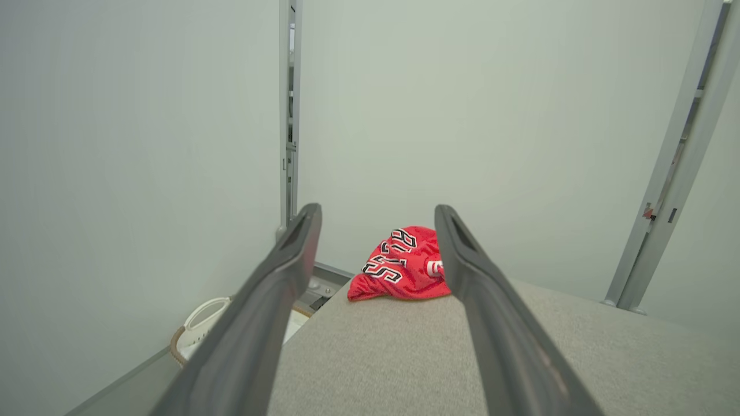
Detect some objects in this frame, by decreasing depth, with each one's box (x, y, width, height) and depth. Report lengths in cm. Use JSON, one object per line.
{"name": "white laundry basket", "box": [169, 298, 62, 69], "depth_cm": 65.7}
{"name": "red jersey", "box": [347, 226, 103, 74], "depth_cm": 43.8}

